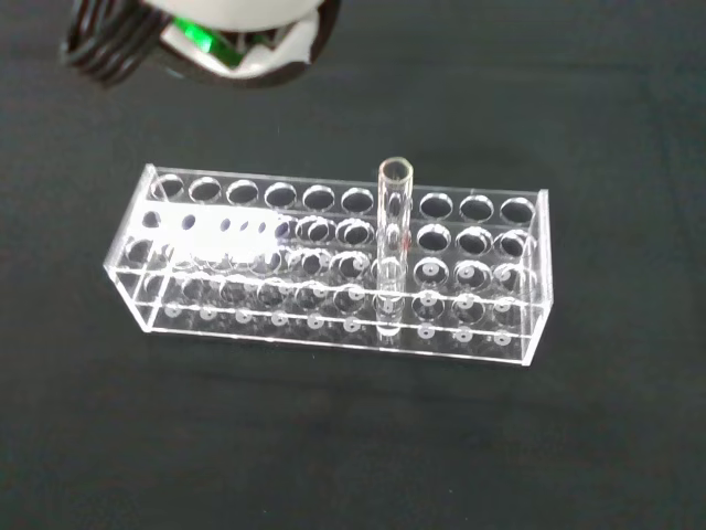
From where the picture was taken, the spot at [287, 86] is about 57.6 cm away.
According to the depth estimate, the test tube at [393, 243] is 36.2 cm from the camera.
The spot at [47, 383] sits 42.2 cm from the camera.
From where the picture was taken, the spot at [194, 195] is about 43.2 cm away.
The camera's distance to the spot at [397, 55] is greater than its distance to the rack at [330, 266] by 19.9 cm.
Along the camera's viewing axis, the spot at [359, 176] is 51.4 cm out.
